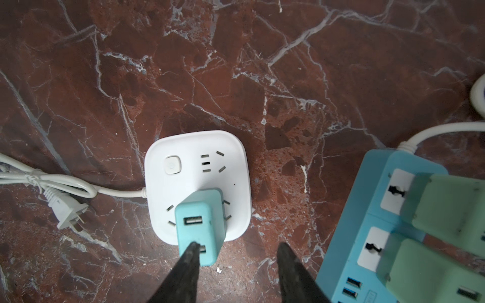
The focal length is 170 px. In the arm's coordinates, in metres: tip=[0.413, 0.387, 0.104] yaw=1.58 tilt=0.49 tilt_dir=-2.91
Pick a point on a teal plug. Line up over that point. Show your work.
Teal plug: at (201, 225)
Going straight down, the gripper lands at: (242, 212)
Error right in the image ≈ -0.024 m
Error up in the image ≈ 0.006 m (as if seen from straight overhead; perspective puts the point's pixel below the landing spot)
Image right, in the arm's axes = (cos(yaw), sin(yaw)) = (cos(1.58), sin(1.58)) = (-0.009, 1.000)
Image up, in the arm's axes = (-sin(yaw), cos(yaw)) = (-1.000, -0.009)
Move = error right × image right + error up × image up = -0.024 × (-0.009, 1.000) + 0.006 × (-1.000, -0.009) = (-0.006, -0.024) m
Target = tip + move = (0.413, 0.387) + (-0.006, -0.024) = (0.407, 0.363) m
Distance to move = √((-0.006)² + (-0.024)²) = 0.025 m
Lined up already (within 0.02 m)? 0.025 ≥ 0.02, so no
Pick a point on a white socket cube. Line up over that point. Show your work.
White socket cube: at (196, 162)
Going straight down, the gripper lands at: (242, 212)
Error right in the image ≈ -0.043 m
Error up in the image ≈ 0.042 m
Image right, in the arm's axes = (cos(yaw), sin(yaw)) = (cos(1.58), sin(1.58)) = (-0.009, 1.000)
Image up, in the arm's axes = (-sin(yaw), cos(yaw)) = (-1.000, -0.009)
Move = error right × image right + error up × image up = -0.043 × (-0.009, 1.000) + 0.042 × (-1.000, -0.009) = (-0.042, -0.043) m
Target = tip + move = (0.413, 0.387) + (-0.042, -0.043) = (0.371, 0.344) m
Distance to move = √((-0.042)² + (-0.043)²) = 0.060 m
Lined up already (within 0.02 m)? 0.060 ≥ 0.02, so no
